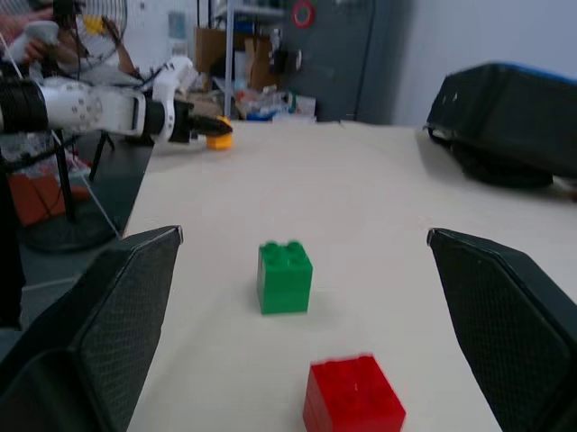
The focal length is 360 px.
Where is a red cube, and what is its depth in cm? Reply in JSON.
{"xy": [352, 398], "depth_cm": 14.3}
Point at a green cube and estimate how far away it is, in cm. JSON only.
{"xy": [285, 267], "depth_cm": 22.6}
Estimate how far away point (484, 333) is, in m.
0.07
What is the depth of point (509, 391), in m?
0.07
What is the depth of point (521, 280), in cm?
6.6
